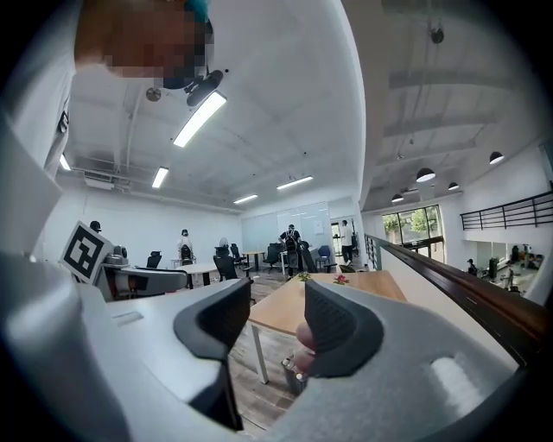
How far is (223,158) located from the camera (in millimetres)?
3591

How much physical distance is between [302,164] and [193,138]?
3368 millimetres

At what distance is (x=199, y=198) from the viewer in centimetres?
470.8

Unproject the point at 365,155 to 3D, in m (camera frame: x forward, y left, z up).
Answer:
(1.421, -1.163, 0.775)

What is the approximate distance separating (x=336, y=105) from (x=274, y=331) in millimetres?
3517

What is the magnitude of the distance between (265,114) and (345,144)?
2399 millimetres

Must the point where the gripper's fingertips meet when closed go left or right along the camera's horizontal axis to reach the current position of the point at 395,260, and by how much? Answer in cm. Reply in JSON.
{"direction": "right", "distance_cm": 93.7}

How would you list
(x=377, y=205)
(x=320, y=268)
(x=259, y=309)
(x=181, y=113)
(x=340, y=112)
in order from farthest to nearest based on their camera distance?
1. (x=377, y=205)
2. (x=320, y=268)
3. (x=340, y=112)
4. (x=181, y=113)
5. (x=259, y=309)

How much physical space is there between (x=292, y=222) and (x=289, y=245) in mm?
1626

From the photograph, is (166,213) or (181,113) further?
(166,213)

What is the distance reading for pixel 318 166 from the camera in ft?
14.271

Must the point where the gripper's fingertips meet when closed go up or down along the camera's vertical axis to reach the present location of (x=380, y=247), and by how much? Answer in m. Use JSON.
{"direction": "down", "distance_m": 0.345}

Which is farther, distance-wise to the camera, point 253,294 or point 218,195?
point 218,195

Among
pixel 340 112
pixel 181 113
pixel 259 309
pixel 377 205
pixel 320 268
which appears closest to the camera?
pixel 259 309

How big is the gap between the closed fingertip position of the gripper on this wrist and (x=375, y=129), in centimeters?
158.5

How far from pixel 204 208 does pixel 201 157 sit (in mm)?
2326

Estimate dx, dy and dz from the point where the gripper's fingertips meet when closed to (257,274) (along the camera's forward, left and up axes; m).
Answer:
(4.052, 0.623, -1.970)

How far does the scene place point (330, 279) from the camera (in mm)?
1176

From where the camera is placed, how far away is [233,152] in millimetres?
3419

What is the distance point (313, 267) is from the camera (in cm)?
190.7

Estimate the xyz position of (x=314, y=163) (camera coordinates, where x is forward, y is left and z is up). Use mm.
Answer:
(4227, -1321, 1781)

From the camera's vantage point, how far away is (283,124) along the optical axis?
2.666m

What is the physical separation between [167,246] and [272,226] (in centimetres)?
401.1

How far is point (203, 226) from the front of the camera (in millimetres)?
4830

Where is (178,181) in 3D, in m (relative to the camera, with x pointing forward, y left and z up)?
(4.301, 3.814, 1.304)

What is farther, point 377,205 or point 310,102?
point 377,205

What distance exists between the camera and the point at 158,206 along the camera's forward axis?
3.539 metres
